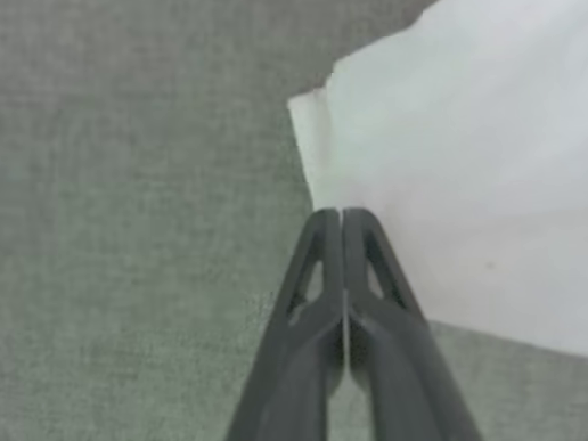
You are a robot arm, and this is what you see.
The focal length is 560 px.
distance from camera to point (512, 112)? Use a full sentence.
Seen from the camera, point (512, 112) lies at a depth of 112 millimeters.
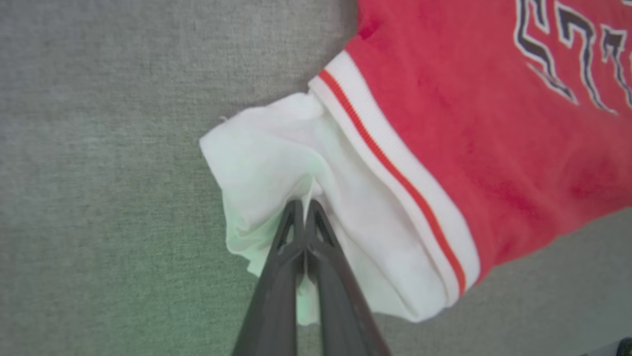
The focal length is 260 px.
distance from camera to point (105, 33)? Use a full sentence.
Seen from the camera, point (105, 33) lies at a depth of 84 millimeters.
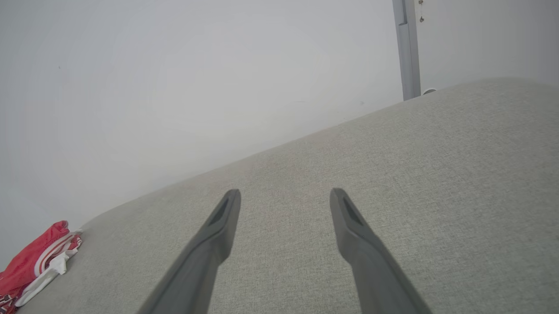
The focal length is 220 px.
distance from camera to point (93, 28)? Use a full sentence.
Seen from the camera, point (93, 28) lies at a depth of 487 millimeters.
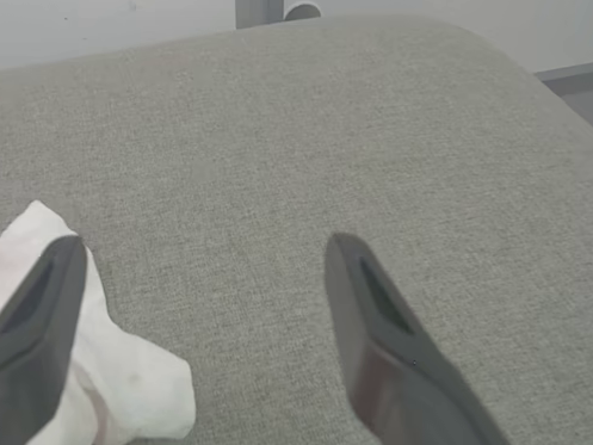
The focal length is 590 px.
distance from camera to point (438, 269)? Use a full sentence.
Seen from the camera, point (438, 269) lies at a depth of 274 millimeters.
